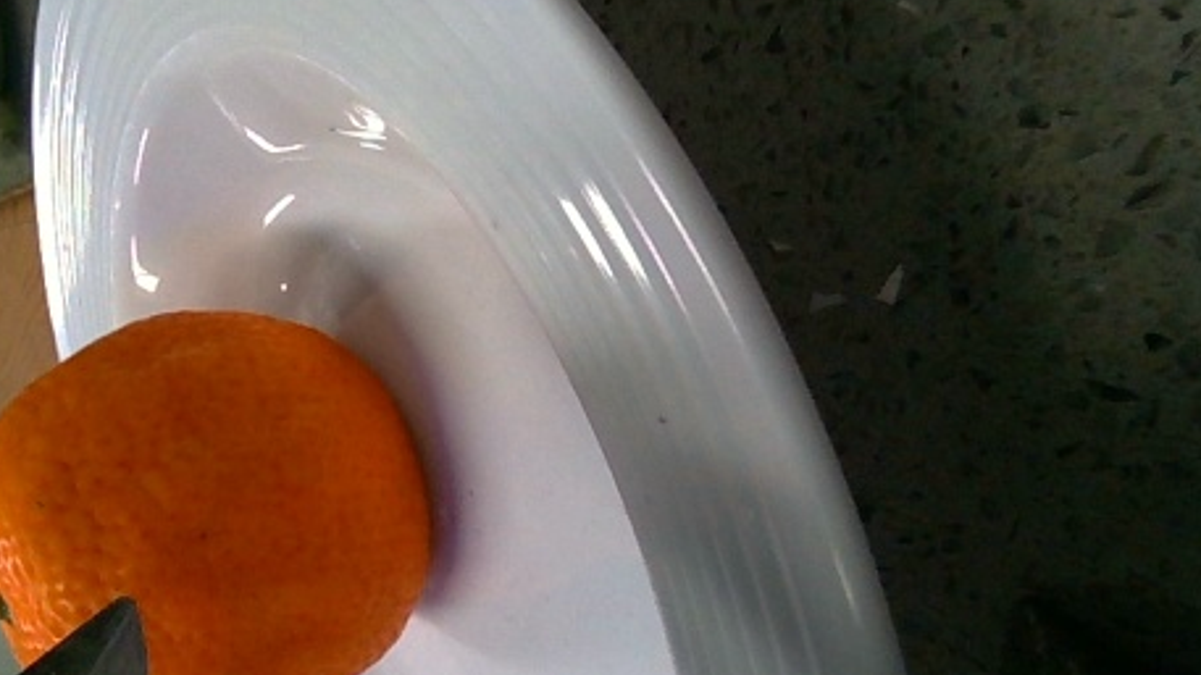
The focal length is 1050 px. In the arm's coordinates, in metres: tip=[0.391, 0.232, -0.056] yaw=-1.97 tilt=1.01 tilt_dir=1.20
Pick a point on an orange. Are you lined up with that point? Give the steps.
Orange: pixel (211, 468)
Where the gripper would land if it went straight down: (831, 495)
Offset right in the image ~ -0.069 m
Offset up in the image ~ -0.020 m, ignoring height (the point only appears above the landing spot because of the viewpoint)
Image right, in the arm's axes = (cos(yaw), sin(yaw)) = (cos(-1.97), sin(-1.97)) = (-0.389, -0.921)
Image up, in the arm's axes = (-sin(yaw), cos(yaw)) = (0.921, -0.389)
Move = offset right * image right + offset up * image up = -0.069 * (-0.389, -0.921) + (-0.020) * (0.921, -0.389) = (0.008, 0.071) m
Goal = tip + move = (0.391, 0.232) + (0.008, 0.071) = (0.399, 0.303) m
Length of the move = sqrt(0.008**2 + 0.071**2) = 0.071 m
Lined up (within 0.02 m)? 0.071 >= 0.02, so no
